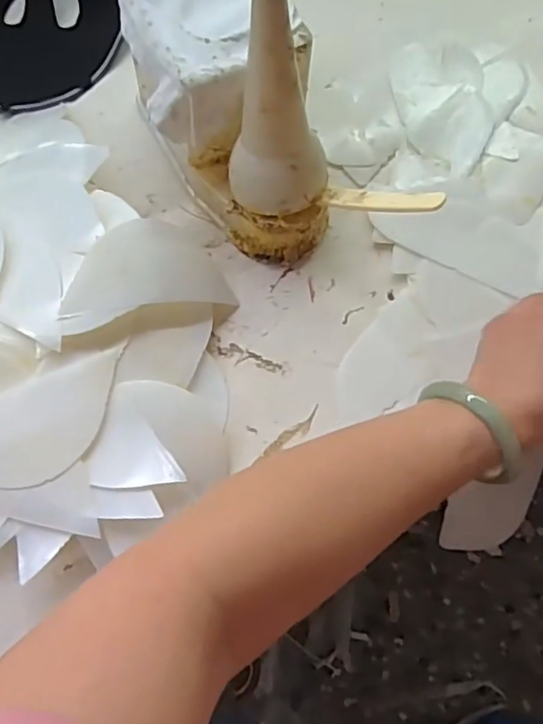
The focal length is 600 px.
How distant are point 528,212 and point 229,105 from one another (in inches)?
10.03

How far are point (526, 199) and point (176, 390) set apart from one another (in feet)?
1.052

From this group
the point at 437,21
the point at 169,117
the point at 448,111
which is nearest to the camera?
the point at 169,117

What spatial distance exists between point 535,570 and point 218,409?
88.4 cm

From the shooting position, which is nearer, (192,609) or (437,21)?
(192,609)

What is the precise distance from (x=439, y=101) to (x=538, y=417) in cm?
30.8

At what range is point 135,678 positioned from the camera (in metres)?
0.206

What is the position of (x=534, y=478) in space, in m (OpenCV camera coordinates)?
(0.174, 0.076, 0.412)

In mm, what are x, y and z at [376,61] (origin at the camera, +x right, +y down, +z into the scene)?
(97, -280, 547)

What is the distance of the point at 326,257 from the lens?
47.2 centimetres

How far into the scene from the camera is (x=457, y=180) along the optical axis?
1.608 ft

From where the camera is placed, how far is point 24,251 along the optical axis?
408 mm

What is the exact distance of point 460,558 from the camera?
1.082 meters

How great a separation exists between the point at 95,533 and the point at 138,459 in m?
0.051

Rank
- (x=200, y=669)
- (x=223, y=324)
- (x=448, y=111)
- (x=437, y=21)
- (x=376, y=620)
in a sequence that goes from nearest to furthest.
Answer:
1. (x=200, y=669)
2. (x=223, y=324)
3. (x=448, y=111)
4. (x=437, y=21)
5. (x=376, y=620)

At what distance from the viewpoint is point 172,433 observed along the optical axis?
1.313 ft

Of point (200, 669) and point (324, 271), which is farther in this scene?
point (324, 271)

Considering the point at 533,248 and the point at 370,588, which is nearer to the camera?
the point at 533,248

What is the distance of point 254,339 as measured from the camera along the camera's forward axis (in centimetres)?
44.8

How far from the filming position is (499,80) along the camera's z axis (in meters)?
0.532

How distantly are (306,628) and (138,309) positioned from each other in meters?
0.799

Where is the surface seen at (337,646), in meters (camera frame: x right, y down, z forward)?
(0.108, 0.473, 1.028)

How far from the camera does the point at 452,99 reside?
518mm
